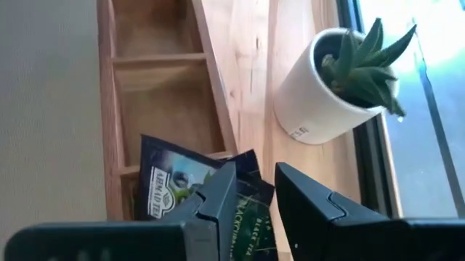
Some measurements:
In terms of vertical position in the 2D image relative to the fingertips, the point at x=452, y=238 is further down.
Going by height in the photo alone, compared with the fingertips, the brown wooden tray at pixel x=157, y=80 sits higher.
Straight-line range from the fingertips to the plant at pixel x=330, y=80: 9.9 centimetres.
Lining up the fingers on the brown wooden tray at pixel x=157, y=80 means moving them 7.5 centimetres to the left and 2.8 centimetres up.
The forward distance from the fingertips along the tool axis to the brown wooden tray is 9.7 centimetres.
